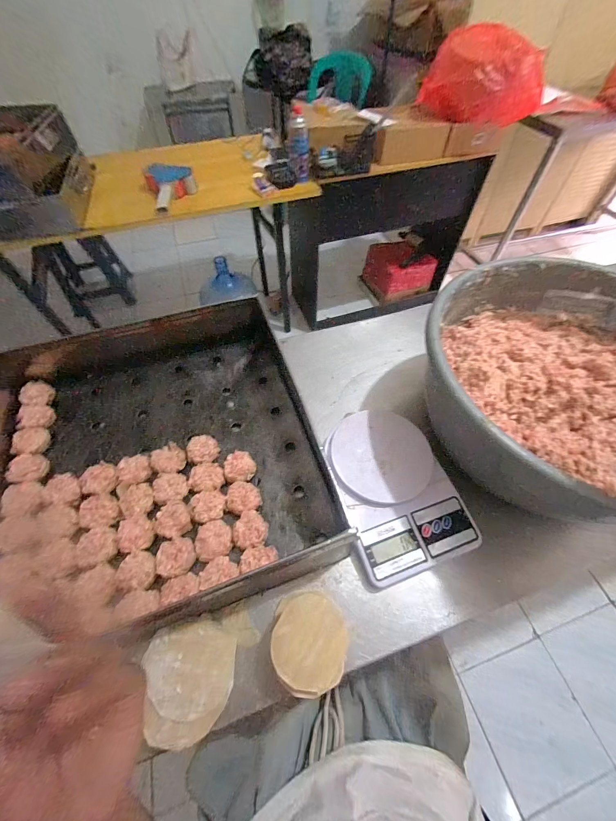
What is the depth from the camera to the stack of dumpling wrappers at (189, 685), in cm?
30.4
